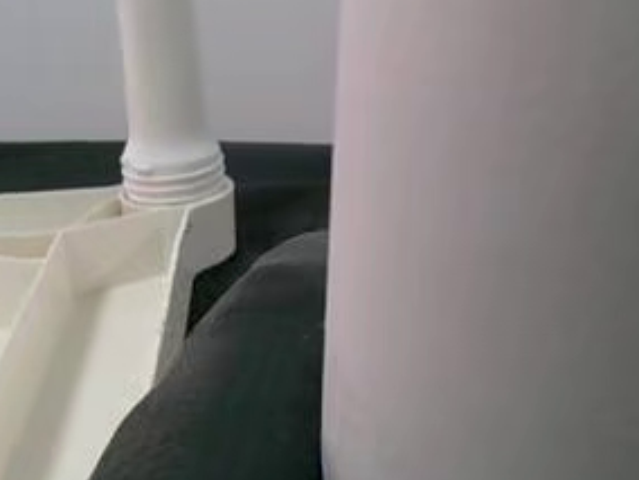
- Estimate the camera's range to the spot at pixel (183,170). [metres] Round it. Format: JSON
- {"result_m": 0.41}
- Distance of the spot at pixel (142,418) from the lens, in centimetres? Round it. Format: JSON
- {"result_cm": 6}
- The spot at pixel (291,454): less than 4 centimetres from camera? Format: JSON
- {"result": false}
